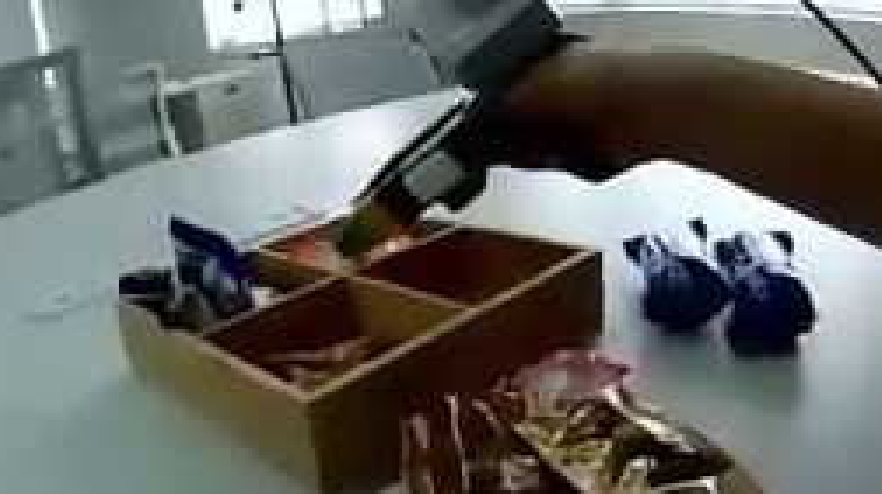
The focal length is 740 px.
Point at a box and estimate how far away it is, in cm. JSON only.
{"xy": [474, 334], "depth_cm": 33.4}
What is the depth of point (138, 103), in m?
3.23
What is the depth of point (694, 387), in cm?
33.2
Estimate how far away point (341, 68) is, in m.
3.50
